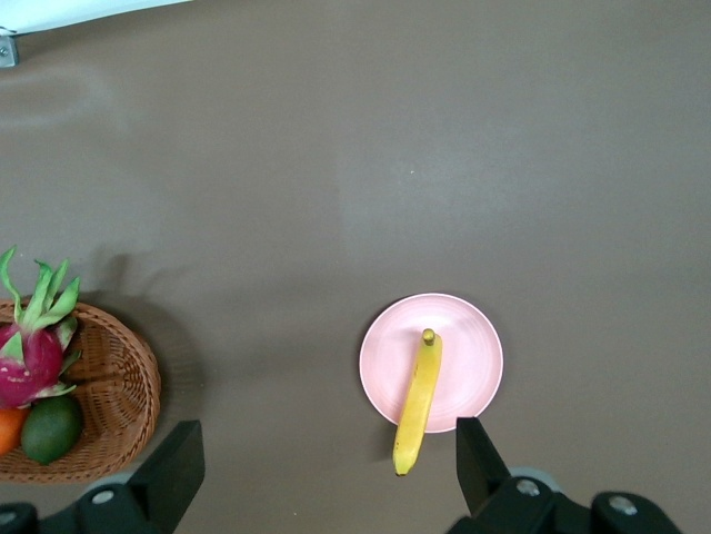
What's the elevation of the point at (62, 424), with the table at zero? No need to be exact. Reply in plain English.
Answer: It's 78 mm up.
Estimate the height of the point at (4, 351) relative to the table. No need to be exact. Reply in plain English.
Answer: Its height is 138 mm.
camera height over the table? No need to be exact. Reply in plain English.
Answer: The camera is at 601 mm.
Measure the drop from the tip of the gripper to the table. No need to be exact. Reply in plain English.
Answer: The tips are 443 mm up.
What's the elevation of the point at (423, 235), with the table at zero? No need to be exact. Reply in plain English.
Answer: It's 0 mm up.
